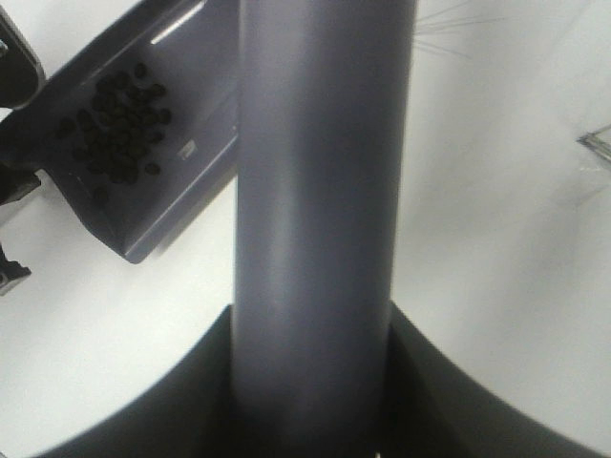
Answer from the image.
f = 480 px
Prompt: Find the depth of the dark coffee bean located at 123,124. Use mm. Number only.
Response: 311

